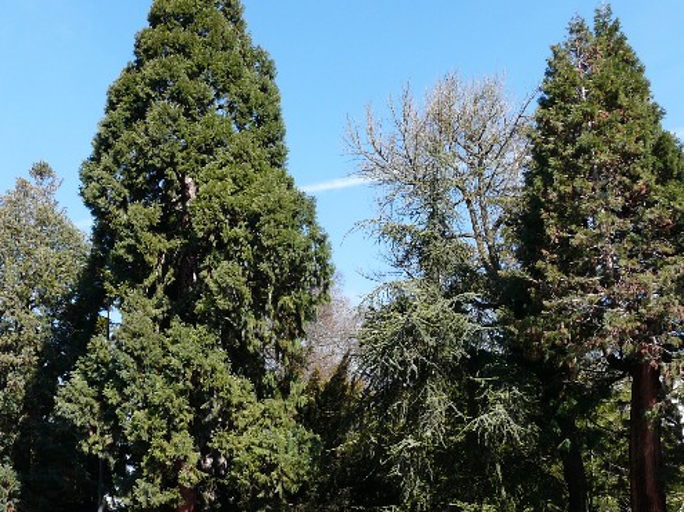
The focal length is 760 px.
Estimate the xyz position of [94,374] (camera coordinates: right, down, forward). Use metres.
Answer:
(-7.83, 3.75, 23.41)

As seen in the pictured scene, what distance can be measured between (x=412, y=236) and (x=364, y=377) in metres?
4.77

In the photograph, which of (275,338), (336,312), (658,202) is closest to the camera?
(658,202)

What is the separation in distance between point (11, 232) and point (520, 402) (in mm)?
24096

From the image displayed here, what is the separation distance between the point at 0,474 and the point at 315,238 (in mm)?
15767

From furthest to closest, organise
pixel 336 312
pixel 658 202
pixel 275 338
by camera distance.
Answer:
pixel 336 312
pixel 275 338
pixel 658 202

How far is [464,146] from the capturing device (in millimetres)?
27191

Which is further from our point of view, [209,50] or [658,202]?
[209,50]

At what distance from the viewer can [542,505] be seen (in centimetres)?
2186

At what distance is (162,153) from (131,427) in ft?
28.5

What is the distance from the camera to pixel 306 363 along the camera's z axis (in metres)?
26.5

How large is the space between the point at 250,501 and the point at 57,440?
1139 centimetres

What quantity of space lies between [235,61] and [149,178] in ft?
17.1

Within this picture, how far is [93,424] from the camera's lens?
22.9 meters

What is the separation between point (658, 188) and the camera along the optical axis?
20356 millimetres

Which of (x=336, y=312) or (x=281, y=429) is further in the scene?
(x=336, y=312)

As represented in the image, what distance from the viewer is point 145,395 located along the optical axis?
21.7 metres

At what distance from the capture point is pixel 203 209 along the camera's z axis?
23.3 metres

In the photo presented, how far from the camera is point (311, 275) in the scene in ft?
82.0

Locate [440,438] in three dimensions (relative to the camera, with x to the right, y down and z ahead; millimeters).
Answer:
(2699, 5051, 21107)

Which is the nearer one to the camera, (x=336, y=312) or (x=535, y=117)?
(x=535, y=117)

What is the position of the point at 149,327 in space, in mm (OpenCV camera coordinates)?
(-5867, 2187, 22788)

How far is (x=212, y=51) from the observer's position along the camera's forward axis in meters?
26.4
